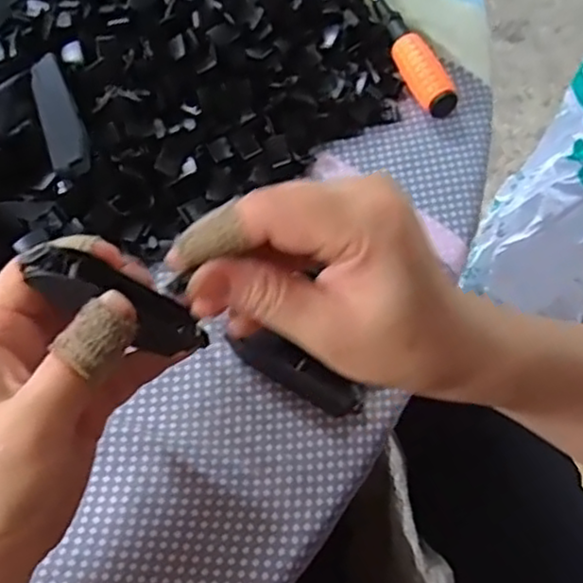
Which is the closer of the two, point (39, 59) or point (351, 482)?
point (351, 482)

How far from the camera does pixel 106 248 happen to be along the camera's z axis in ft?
0.825

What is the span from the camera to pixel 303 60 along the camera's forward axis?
40.8cm

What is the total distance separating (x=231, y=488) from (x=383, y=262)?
0.142 metres

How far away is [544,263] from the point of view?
1.090 metres

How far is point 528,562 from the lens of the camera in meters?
0.576

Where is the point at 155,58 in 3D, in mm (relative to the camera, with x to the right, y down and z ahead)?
(-74, -127, 374)

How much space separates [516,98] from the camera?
61.06 inches

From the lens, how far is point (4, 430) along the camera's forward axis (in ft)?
0.710

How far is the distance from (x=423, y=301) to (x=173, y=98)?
212 millimetres

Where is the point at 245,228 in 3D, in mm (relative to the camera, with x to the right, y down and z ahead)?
(-15, -21, 225)

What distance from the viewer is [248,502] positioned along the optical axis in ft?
1.000

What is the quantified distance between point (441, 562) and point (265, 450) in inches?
11.69

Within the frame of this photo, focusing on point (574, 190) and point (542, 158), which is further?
point (542, 158)

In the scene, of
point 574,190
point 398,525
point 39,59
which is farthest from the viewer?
point 574,190

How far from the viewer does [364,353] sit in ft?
0.780

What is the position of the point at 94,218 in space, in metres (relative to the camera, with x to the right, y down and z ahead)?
(-0.105, -0.039, 0.358)

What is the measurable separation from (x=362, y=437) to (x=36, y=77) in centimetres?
24.8

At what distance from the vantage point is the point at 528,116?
5.042 feet

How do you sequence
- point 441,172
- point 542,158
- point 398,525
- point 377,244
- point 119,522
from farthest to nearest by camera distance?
point 542,158, point 398,525, point 441,172, point 119,522, point 377,244

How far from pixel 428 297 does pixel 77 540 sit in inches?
7.46

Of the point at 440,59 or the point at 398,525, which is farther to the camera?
the point at 398,525

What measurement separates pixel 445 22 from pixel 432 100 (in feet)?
0.285
